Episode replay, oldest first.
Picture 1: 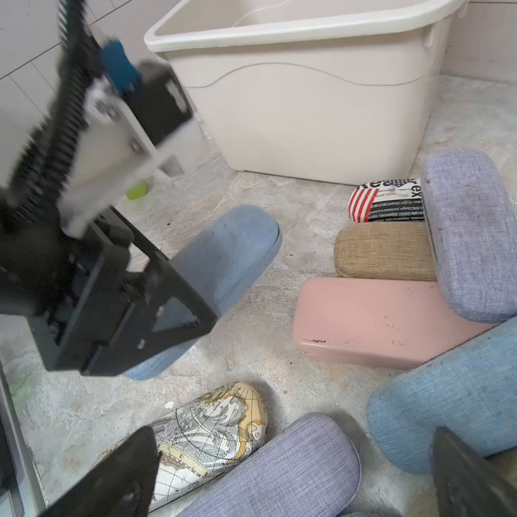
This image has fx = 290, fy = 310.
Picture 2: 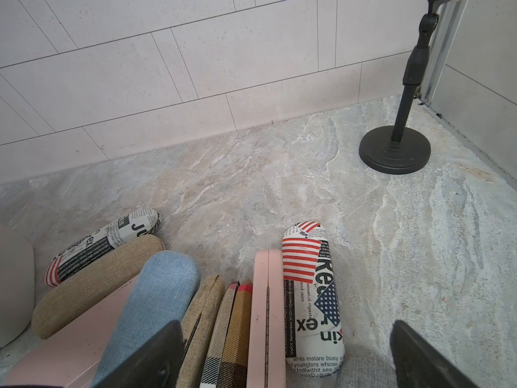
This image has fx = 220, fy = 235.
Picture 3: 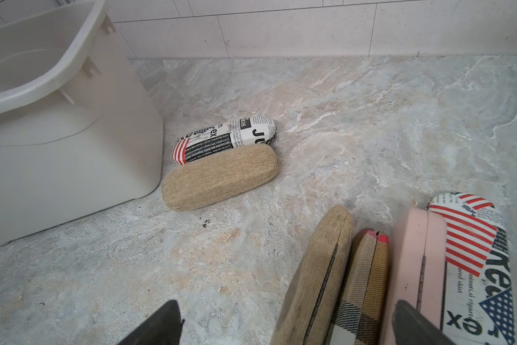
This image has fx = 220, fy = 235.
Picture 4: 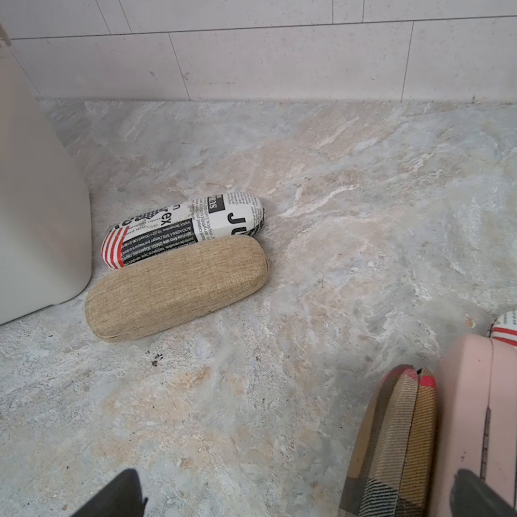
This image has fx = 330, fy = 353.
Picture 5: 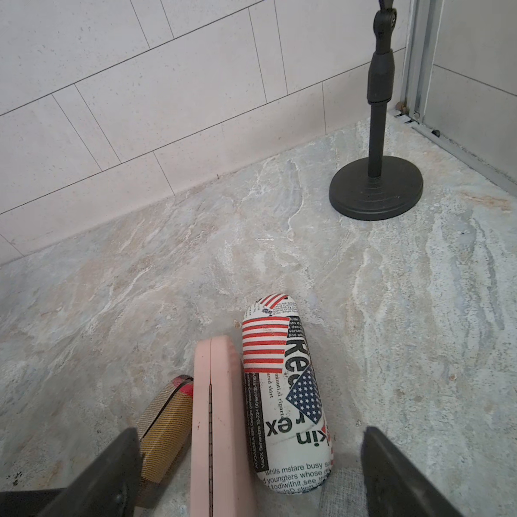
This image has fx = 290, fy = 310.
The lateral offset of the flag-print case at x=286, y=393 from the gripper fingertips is three centimetres right.
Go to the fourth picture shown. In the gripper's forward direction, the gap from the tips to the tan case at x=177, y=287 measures nineteen centimetres.
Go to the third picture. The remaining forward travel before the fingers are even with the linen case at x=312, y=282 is seven centimetres.
